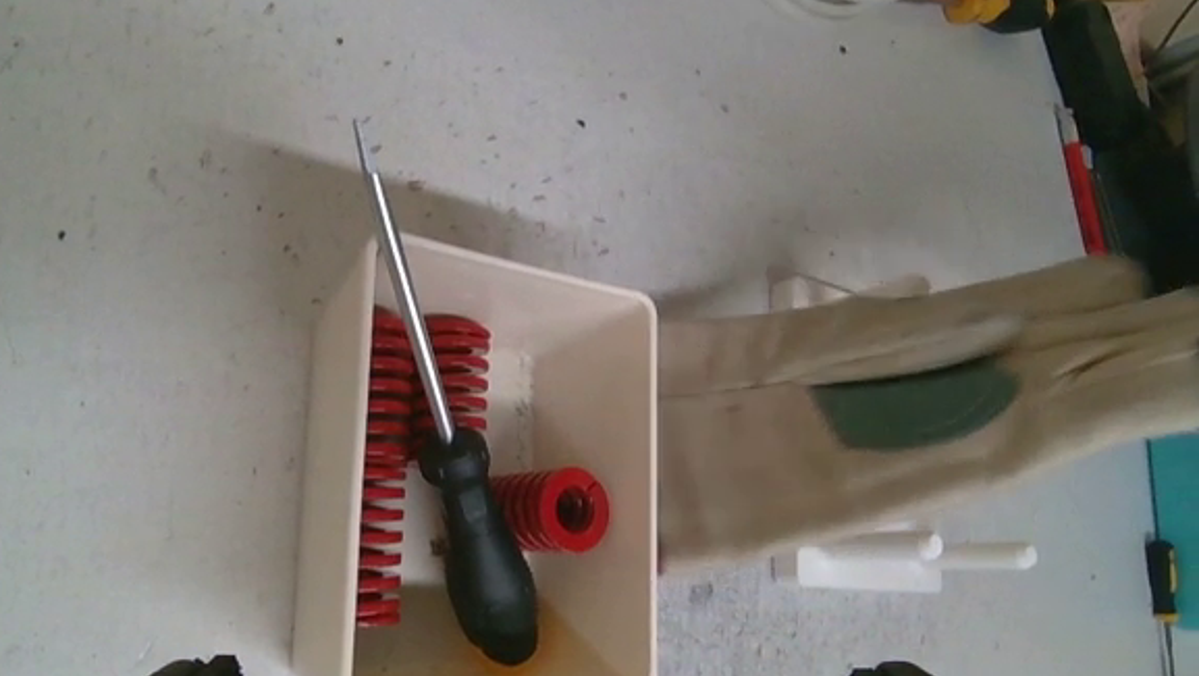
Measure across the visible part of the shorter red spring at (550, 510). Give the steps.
True span ≈ 2.7 cm
Endpoints: (550, 471), (550, 550)
Apparent span = 550 − 471 = 79 px
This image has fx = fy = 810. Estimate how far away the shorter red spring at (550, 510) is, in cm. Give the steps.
Distance = focal length × true span ÷ apparent span = 810 × 2.7 ÷ 79 = 27.7 cm
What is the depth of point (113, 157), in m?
0.27
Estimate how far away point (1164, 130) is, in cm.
67.2
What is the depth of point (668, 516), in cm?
33.9
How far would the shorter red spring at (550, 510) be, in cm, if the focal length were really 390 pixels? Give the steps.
Distance = focal length × true span ÷ apparent span = 390 × 2.7 ÷ 79 = 13.3 cm
